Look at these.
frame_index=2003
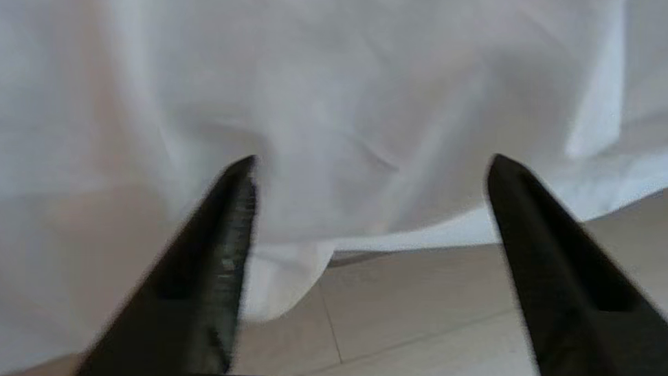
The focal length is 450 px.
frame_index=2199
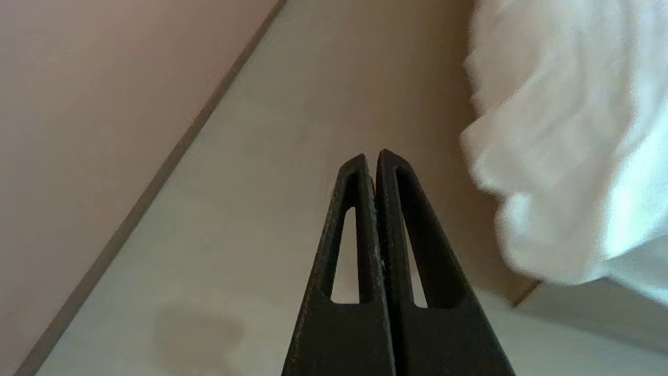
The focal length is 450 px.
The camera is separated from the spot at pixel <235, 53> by 51.8 in.
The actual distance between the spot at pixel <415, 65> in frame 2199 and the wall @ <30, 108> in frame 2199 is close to 50.1 in.
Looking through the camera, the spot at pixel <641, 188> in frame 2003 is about 13.2 in away.
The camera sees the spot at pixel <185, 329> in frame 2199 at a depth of 33.9 in.
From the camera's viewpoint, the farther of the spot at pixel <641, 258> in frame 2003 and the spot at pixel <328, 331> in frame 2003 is the spot at pixel <641, 258> in frame 2003.
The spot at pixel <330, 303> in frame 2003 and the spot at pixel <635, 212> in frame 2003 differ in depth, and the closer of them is the spot at pixel <330, 303> in frame 2003.
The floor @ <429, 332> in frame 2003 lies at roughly 24.3 in from the camera.
